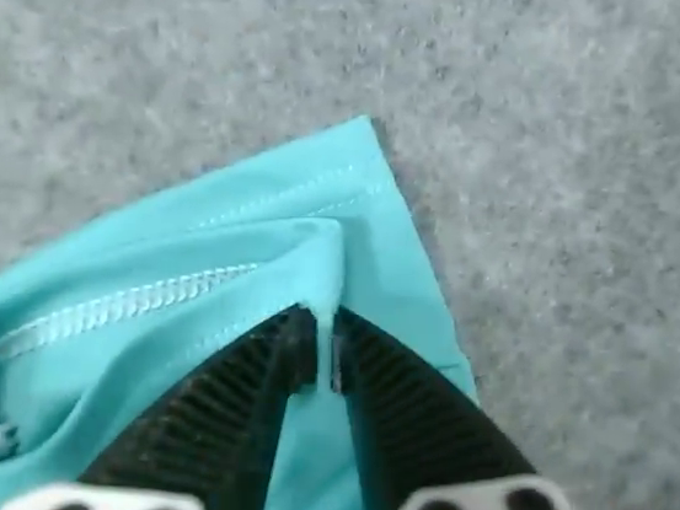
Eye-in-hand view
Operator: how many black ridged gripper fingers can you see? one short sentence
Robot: there are two black ridged gripper fingers.
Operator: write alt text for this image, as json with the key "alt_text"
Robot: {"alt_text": "a robot gripper with black ridged fingers pinching a fold of teal stitched fabric on a speckled grey surface"}
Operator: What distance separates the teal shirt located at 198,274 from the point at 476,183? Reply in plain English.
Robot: The distance of the teal shirt located at 198,274 from the point at 476,183 is about 6.8 cm.
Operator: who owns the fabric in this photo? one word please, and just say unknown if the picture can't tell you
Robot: unknown
